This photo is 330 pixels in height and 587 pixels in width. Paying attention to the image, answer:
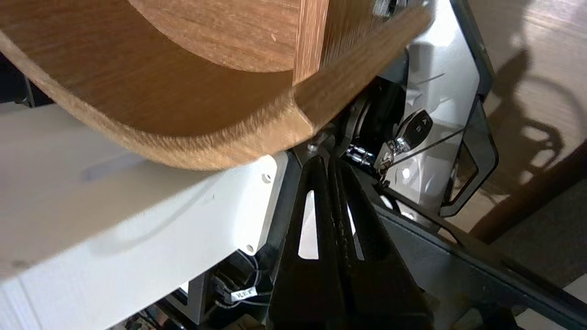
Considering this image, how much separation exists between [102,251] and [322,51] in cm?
15.9

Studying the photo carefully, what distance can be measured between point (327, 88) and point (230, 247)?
0.785ft

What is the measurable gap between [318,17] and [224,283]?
0.352 m

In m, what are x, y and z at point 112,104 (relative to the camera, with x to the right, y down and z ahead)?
(-0.129, -0.044, 0.209)

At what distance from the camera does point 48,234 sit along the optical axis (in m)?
0.153

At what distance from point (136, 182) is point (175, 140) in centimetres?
6.3

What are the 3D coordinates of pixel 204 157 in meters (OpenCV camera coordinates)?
(-0.045, -0.004, 0.147)

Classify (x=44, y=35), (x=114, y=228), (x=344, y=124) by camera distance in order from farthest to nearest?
(x=344, y=124) → (x=44, y=35) → (x=114, y=228)

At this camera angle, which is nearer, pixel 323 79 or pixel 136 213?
pixel 323 79

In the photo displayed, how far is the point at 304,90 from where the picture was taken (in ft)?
0.354

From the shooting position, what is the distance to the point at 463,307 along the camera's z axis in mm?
225

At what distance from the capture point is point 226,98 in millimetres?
214

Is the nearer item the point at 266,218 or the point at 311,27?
the point at 311,27

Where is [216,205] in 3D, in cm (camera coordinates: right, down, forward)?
(-6.5, 3.2, 24.6)

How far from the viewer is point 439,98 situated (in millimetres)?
408

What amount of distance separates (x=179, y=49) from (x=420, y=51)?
295 mm

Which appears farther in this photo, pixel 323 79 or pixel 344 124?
pixel 344 124

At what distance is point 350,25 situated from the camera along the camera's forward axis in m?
0.132

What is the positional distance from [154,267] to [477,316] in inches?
9.56

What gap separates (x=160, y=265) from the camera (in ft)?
0.723

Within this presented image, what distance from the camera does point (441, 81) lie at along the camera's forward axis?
1.299 ft

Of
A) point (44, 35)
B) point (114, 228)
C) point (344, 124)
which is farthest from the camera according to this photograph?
point (344, 124)

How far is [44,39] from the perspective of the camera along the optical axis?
0.226 m
